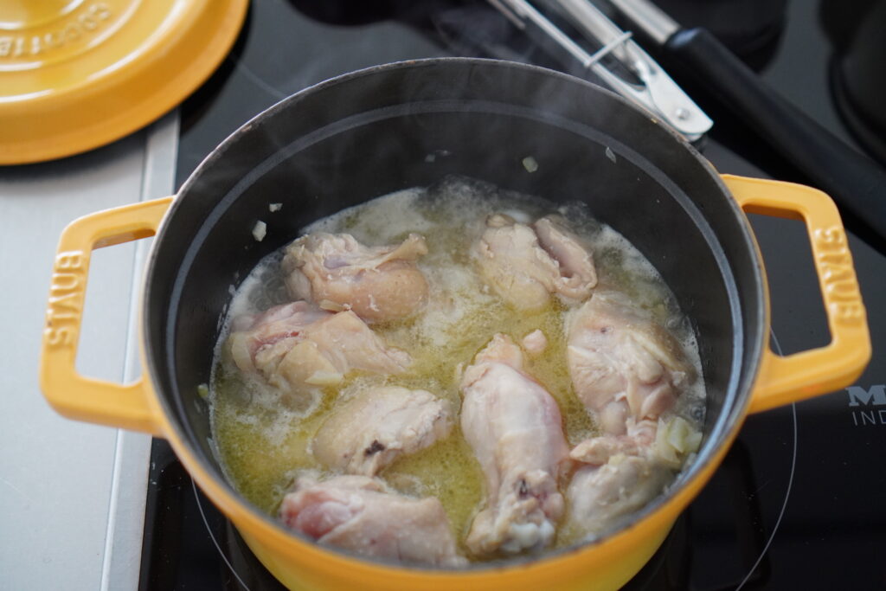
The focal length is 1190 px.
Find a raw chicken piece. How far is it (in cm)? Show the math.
Position in the image: (512, 451)
Endpoints: (500, 334), (523, 549)
Size in the image = √((523 - 500)² + (549 - 334)²) = 216 px
True size ≈ 9.2 cm
Depth = focal length · true size / size in the image = 1190 · 9.2 / 216 = 50.7 cm
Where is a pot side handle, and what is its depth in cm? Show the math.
Position in the image: (833, 293)
Endpoints: (798, 185), (824, 393)
Size in the image = √((824 - 798)² + (393 - 185)²) = 210 px
True size ≈ 7.9 cm
Depth = focal length · true size / size in the image = 1190 · 7.9 / 210 = 44.8 cm
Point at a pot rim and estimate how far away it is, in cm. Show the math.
Position in the image: (619, 527)
Endpoints: (144, 337), (755, 372)
Size in the image = √((755 - 144)² + (372 - 337)²) = 612 px
True size ≈ 22.1 cm
Depth = focal length · true size / size in the image = 1190 · 22.1 / 612 = 43.0 cm
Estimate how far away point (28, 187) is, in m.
0.610
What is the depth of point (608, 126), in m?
0.539
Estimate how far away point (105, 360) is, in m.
0.559
